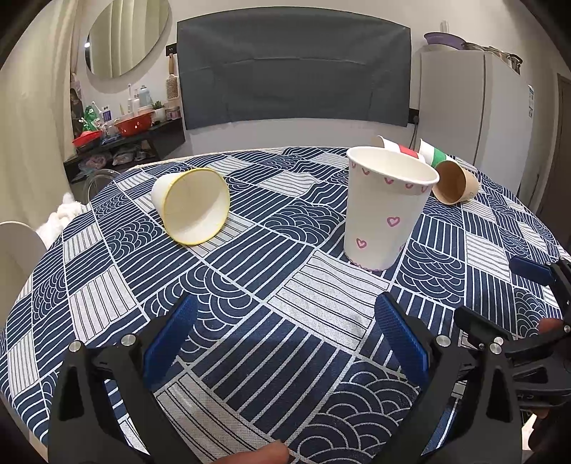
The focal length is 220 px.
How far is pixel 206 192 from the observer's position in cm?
21.2

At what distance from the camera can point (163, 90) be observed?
78.9cm

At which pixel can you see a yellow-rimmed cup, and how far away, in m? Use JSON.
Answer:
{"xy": [191, 210], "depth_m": 0.207}

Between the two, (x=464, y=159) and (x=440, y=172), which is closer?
(x=440, y=172)

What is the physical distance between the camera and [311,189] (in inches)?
11.91

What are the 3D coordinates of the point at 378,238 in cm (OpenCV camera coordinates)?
(7.0, 0.4, 15.5)

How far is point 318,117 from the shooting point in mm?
946

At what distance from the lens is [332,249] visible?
0.204 metres

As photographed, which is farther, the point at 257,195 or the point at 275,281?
the point at 257,195

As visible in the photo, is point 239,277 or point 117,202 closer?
point 239,277

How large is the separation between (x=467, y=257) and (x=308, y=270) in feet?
0.612

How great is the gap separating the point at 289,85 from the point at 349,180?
37.09 inches

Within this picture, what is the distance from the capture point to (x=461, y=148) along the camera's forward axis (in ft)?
2.198

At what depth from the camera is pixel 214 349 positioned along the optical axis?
124 millimetres

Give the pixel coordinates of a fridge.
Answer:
[471,107]

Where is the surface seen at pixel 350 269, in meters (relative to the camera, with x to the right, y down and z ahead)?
(0.056, 0.031, 0.182)

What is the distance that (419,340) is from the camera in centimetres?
6.7

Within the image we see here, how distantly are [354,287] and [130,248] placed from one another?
9.26 inches

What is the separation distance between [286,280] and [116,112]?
48.57 inches
